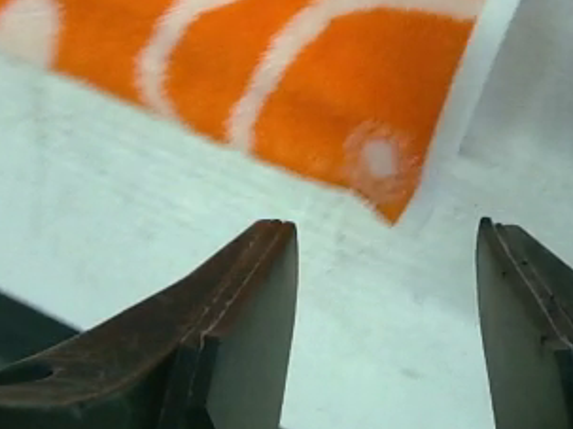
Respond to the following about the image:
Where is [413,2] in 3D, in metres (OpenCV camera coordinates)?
(0.029, -0.049, 0.167)

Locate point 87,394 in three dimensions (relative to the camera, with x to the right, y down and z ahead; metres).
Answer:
(-0.016, 0.015, 0.067)

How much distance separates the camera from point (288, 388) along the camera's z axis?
28.2cm

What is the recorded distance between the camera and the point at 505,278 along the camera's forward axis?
0.106 m

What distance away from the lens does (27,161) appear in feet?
0.872

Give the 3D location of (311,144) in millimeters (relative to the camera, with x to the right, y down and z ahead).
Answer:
(7, -18, 194)

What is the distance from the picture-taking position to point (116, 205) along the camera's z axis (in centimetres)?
26.2

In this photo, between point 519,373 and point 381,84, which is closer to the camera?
point 519,373

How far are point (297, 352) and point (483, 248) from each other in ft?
0.484

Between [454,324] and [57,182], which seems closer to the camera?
[454,324]

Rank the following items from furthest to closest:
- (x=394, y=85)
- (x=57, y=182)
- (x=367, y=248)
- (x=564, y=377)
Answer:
(x=57, y=182), (x=367, y=248), (x=394, y=85), (x=564, y=377)

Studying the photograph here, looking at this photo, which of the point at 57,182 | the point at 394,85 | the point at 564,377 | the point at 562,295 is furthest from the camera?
the point at 57,182

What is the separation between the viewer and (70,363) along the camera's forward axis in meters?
0.082

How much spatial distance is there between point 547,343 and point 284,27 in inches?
4.81

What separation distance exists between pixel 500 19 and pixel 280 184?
0.299ft

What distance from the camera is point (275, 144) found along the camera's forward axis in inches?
7.85

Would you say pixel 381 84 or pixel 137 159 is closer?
pixel 381 84

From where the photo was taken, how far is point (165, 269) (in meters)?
0.270

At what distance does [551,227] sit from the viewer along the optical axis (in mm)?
204

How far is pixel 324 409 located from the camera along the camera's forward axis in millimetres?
280

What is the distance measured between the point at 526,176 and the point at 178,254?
12.3 centimetres
